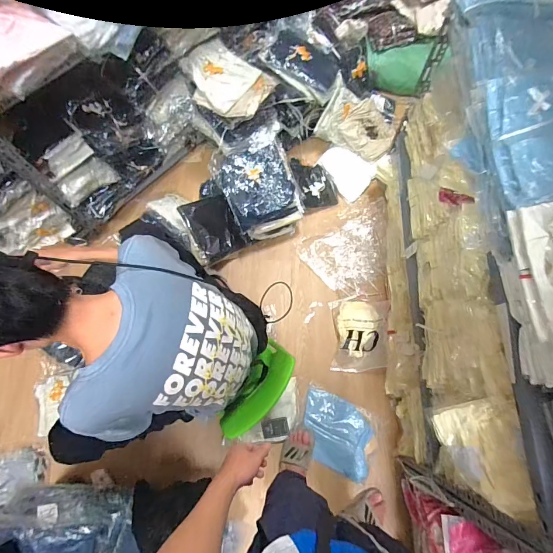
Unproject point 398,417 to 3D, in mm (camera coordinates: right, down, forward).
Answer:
(471, 540, 1323)

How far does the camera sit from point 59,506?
0.997 meters

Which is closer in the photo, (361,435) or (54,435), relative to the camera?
(54,435)

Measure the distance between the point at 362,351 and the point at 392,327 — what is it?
16.4 centimetres

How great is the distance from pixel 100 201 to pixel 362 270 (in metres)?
1.250

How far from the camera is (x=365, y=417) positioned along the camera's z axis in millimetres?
1374

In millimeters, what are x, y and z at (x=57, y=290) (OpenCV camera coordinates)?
(-390, 25, 614)

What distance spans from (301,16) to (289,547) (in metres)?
2.099

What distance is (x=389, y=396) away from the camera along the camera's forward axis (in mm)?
1407

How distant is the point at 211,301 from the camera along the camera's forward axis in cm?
77.5

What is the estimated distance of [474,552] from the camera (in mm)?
796

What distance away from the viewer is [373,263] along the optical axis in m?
1.570

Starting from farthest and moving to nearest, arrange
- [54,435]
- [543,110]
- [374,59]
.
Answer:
[374,59], [54,435], [543,110]

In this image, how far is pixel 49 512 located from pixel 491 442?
3.839 feet

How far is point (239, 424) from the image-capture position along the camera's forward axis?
99.9 cm

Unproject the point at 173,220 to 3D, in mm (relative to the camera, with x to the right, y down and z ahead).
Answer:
(-480, -261, 1611)

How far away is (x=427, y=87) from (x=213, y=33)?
0.926m

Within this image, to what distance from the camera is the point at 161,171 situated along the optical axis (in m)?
1.792

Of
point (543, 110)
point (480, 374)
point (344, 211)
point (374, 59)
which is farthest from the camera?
point (374, 59)

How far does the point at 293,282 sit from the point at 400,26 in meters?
1.600

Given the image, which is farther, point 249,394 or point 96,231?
point 96,231

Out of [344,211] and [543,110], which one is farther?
[344,211]

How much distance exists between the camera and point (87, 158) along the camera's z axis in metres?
1.407
